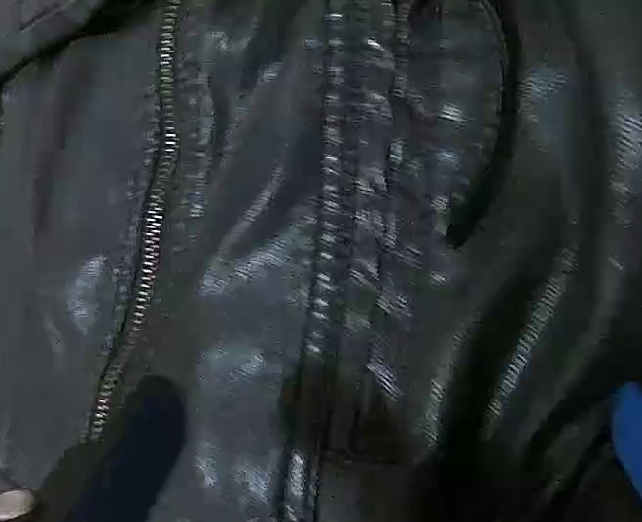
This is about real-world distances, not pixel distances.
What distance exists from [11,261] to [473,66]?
213 millimetres

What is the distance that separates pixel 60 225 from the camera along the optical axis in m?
0.211

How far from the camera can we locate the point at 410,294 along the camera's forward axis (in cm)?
11.4

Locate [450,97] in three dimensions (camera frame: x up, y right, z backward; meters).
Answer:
(0.033, 0.026, -0.115)

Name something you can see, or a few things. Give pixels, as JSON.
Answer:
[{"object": "black leather zip-front jacket", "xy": [353, 158]}]

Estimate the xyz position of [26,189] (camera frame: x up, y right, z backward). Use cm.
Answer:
(2.8, -12.8, -23.6)

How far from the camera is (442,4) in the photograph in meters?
0.118

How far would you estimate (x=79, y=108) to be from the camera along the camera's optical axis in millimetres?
216

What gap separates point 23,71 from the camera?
0.877 feet

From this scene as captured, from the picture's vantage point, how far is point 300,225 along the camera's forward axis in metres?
0.128

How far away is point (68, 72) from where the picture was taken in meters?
0.228

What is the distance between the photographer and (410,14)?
12.1 centimetres
